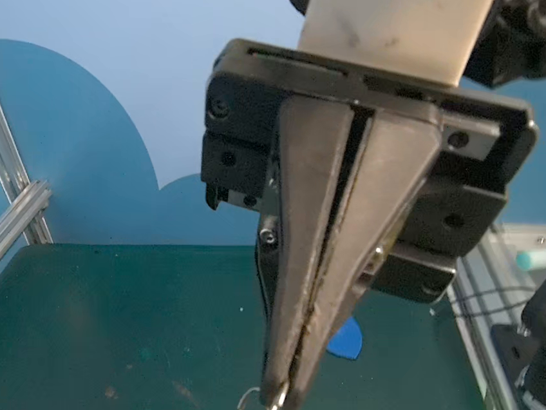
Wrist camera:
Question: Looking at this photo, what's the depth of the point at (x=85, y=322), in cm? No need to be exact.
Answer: 59 centimeters

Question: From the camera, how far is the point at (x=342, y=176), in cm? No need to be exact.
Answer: 13 centimeters

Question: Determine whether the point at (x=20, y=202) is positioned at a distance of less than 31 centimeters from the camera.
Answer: no

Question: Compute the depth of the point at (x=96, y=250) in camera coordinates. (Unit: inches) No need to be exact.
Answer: 29 inches

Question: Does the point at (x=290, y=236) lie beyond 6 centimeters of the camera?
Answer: yes

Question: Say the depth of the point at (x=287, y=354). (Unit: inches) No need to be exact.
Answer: 4 inches

